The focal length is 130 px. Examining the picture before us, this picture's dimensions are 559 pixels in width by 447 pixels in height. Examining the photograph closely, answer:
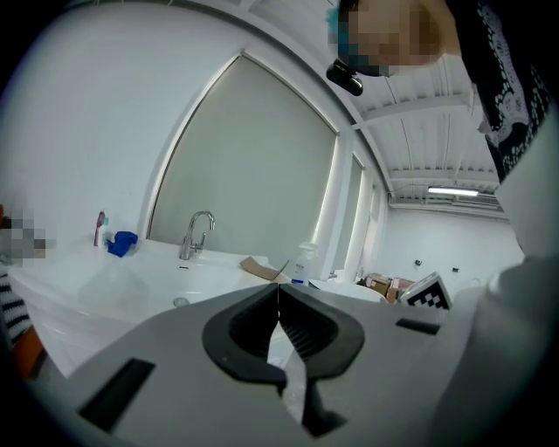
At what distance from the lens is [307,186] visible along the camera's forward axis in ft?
4.530

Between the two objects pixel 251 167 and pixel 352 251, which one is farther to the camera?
pixel 352 251

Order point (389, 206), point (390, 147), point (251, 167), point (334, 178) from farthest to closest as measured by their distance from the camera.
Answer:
point (389, 206), point (390, 147), point (334, 178), point (251, 167)

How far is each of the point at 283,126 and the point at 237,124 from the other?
18.60 inches

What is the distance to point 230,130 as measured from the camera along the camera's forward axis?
2.686 feet

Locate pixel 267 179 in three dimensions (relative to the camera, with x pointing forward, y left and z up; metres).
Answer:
(1.064, 0.082, 0.350)

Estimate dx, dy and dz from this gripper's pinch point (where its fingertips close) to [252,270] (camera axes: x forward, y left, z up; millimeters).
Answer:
(585, 144, -216)

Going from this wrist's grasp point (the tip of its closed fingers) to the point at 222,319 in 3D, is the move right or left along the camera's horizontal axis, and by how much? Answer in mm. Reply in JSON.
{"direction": "left", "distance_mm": 35}

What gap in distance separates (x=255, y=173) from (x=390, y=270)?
4.419m

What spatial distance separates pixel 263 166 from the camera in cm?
102.5

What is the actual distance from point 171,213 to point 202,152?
436 millimetres

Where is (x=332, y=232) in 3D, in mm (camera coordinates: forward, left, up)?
(1489, -647, -134)

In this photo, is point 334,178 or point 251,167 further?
point 334,178

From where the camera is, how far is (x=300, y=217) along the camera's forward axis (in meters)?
1.361

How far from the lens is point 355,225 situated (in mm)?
2292

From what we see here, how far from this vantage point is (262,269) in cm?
72.7

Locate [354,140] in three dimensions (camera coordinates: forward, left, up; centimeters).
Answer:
(171.8, -120.8, 127.3)

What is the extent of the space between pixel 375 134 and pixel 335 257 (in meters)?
2.258

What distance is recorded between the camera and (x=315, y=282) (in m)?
1.096

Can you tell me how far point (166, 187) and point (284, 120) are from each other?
1.158 m

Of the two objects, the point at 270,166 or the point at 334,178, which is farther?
the point at 334,178

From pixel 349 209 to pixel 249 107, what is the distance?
6.756 ft

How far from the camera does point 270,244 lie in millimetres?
1161

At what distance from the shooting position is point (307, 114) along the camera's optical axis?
1.281 m

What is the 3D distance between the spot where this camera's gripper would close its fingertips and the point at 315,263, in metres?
1.554

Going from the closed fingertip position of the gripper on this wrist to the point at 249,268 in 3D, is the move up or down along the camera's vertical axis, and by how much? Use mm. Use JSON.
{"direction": "down", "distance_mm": 208}

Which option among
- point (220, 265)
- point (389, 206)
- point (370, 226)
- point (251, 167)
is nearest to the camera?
point (220, 265)
